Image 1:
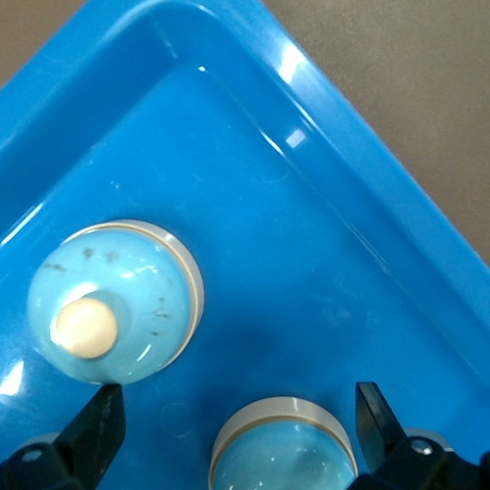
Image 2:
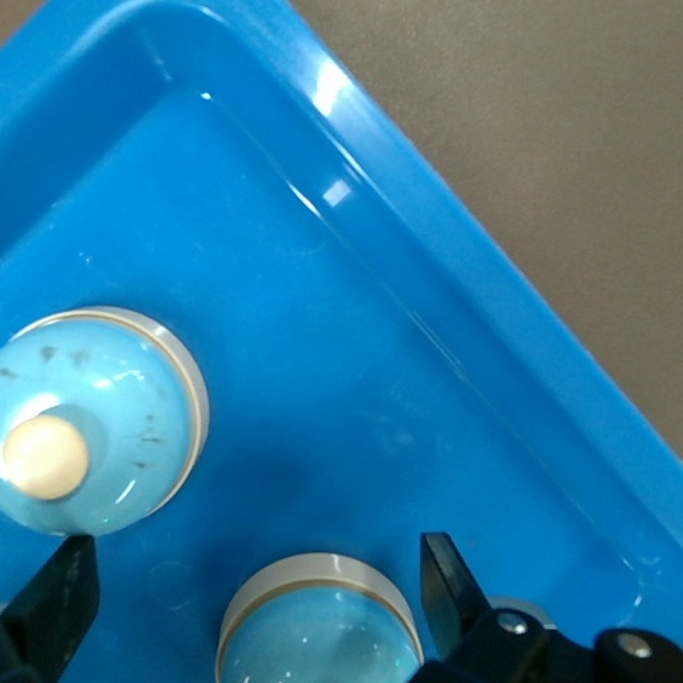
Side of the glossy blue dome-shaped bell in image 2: left.
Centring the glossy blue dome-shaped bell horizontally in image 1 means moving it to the right.
